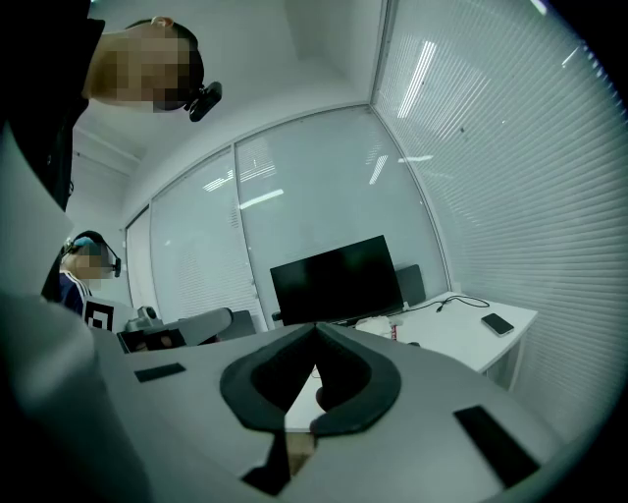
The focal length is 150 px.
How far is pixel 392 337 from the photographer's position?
1.885 feet

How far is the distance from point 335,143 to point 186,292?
5.542ft

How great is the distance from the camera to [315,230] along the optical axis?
36.16 inches

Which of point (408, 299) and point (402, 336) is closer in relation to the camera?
point (402, 336)

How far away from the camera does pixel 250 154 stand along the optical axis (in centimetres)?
102.8

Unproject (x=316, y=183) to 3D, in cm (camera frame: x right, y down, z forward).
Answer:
(1.1, -45.0, 94.2)

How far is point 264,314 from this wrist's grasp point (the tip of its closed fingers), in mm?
951

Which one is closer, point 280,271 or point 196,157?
point 280,271

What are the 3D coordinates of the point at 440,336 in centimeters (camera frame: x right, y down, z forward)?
(50.4, 34.6, 44.1)

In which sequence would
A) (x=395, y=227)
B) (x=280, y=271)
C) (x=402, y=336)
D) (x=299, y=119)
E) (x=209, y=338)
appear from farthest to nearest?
1. (x=299, y=119)
2. (x=395, y=227)
3. (x=280, y=271)
4. (x=402, y=336)
5. (x=209, y=338)

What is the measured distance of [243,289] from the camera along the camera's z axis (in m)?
0.94

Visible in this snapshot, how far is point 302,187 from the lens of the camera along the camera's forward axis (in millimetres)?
951

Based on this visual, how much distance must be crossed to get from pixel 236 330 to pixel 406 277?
1.16 metres

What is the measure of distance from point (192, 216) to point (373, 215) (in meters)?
1.44

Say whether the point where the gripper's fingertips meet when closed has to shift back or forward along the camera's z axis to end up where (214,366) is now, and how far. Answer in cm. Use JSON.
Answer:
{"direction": "back", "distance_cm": 6.5}

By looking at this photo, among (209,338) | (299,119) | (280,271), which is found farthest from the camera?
(299,119)

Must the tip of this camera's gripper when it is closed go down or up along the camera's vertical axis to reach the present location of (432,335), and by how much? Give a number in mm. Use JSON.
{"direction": "down", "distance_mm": 300}

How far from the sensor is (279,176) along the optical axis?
0.98 m

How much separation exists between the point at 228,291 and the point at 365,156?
53.91 inches

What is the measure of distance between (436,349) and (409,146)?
3.801 ft

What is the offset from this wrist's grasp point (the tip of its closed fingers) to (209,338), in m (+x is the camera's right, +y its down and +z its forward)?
(-0.108, 0.043, 0.022)

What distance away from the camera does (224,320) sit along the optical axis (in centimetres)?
15.3

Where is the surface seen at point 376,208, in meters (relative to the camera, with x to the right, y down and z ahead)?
(0.390, -0.264, 0.883)

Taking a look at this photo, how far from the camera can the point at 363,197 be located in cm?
89.8

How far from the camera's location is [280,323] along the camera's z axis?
2.697 ft

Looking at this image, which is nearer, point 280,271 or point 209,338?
point 209,338

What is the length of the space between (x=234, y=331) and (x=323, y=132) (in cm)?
161.8
